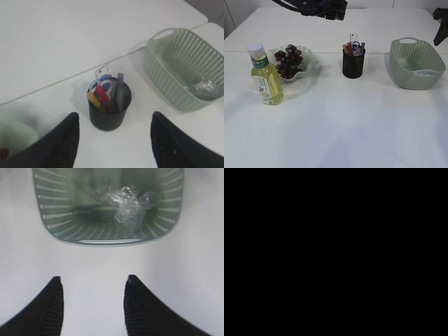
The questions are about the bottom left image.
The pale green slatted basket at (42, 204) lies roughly 149 millimeters from the fingertips.
